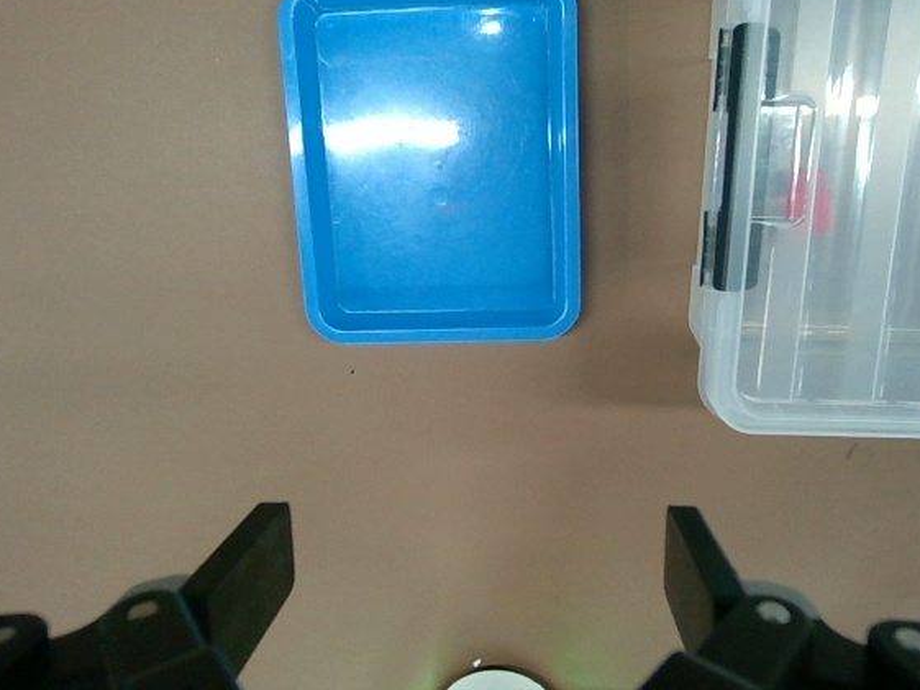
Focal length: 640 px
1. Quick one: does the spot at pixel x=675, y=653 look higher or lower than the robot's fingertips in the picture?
In the picture, the spot at pixel x=675, y=653 appears lower than the robot's fingertips.
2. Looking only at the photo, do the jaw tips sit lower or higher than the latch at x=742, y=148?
In the photo, the jaw tips appear lower than the latch at x=742, y=148.
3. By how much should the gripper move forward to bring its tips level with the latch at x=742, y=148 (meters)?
0.281 meters more.
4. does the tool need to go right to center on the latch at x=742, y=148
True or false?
True
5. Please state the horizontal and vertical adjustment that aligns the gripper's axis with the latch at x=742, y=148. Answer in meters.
Move 0.162 meters right and 0.144 meters up.
